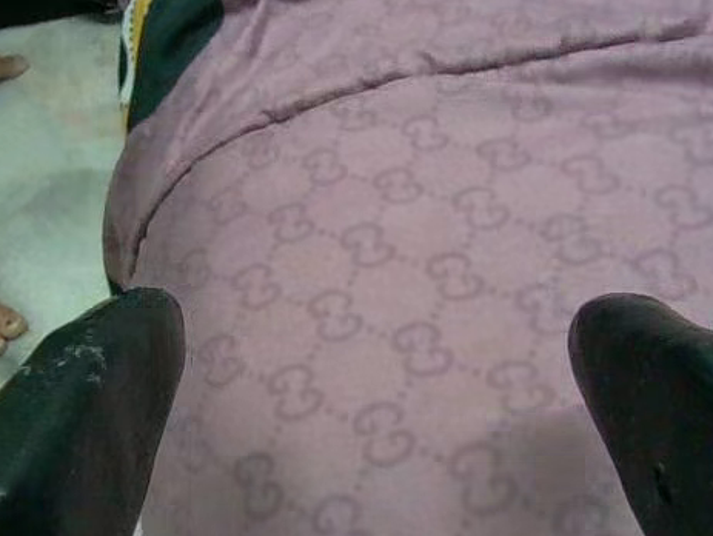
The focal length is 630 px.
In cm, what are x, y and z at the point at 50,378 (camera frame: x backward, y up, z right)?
(-6.6, -1.2, -3.3)

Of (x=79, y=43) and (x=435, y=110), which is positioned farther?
(x=79, y=43)

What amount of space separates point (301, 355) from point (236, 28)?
0.158m

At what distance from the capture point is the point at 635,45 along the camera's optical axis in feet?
0.716

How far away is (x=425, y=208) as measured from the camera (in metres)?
0.187

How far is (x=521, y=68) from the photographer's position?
0.216 m

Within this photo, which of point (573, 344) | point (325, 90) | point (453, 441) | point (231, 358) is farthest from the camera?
point (325, 90)

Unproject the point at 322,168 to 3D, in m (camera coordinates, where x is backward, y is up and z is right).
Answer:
(-0.202, 0.032, -0.011)

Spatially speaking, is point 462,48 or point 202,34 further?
point 202,34

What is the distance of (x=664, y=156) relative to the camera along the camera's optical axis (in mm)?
190

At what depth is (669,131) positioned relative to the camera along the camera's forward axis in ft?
0.642

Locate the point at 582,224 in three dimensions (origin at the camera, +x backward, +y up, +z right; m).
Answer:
(-0.178, 0.012, 0.064)

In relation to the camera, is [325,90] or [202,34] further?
[202,34]

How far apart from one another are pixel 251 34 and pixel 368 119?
75mm

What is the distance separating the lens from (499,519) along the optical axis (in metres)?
0.139

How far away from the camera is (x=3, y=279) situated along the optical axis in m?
0.747

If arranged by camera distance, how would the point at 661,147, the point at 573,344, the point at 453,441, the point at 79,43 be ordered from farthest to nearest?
the point at 79,43 > the point at 661,147 > the point at 453,441 > the point at 573,344

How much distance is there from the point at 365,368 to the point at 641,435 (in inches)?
3.40

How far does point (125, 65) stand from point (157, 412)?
36.0 centimetres

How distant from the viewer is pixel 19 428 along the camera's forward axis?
59mm

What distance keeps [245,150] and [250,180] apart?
0.053 feet

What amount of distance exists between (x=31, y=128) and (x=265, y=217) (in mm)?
814

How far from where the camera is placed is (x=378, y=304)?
17.0 cm
